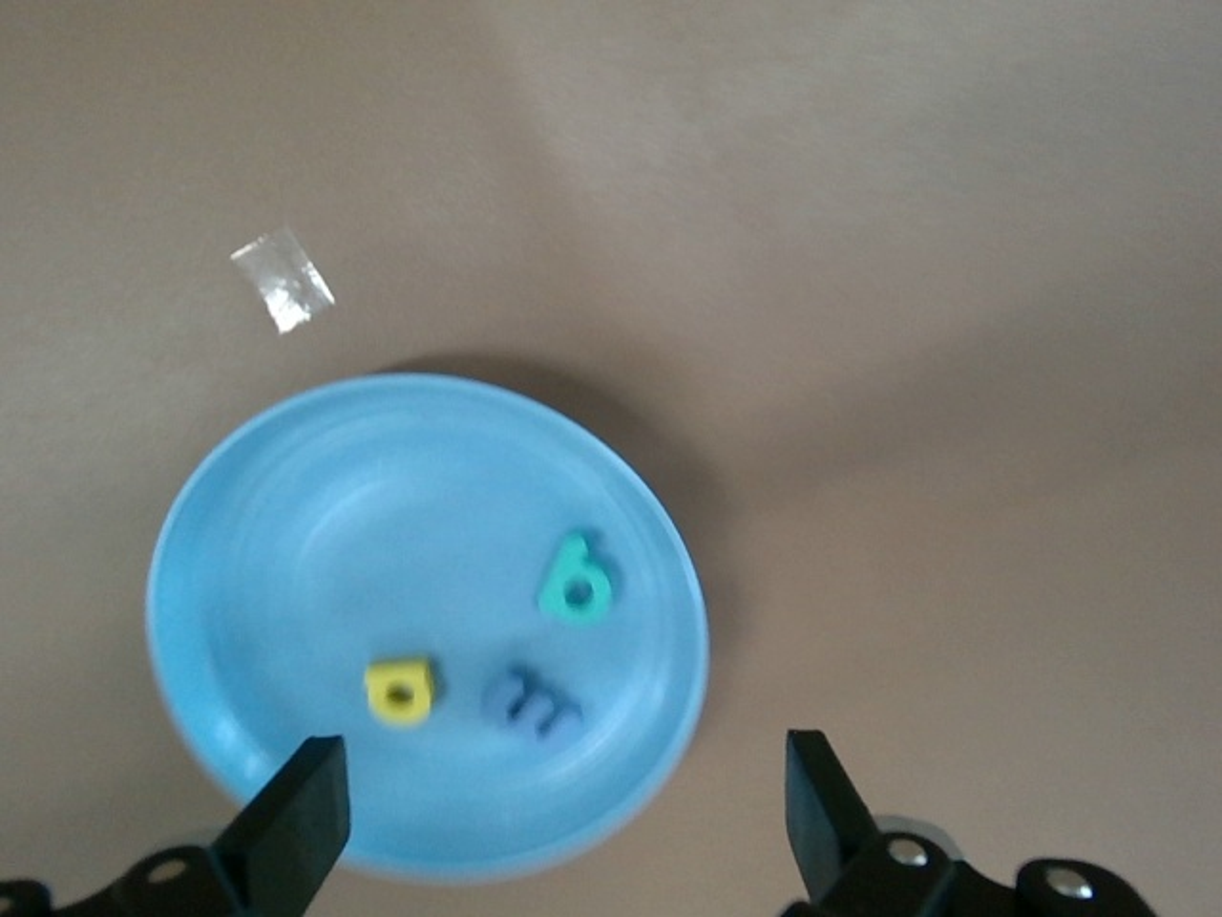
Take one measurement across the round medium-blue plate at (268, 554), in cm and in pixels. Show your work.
Physical span ≈ 19.9 cm
Edge pixels: (187, 483), (675, 769)
Apparent span = √((675 - 187)² + (769 - 483)²) = 566 px
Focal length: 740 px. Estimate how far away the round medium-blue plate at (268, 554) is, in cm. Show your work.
Depth = focal length × physical span / apparent span = 740 × 19.9 / 566 = 26.0 cm
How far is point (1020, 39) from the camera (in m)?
0.231
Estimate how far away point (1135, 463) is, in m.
0.269
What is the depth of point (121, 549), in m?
0.278
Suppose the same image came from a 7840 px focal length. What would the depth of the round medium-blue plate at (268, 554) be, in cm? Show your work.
Depth = focal length × physical span / apparent span = 7840 × 19.9 / 566 = 275.6 cm
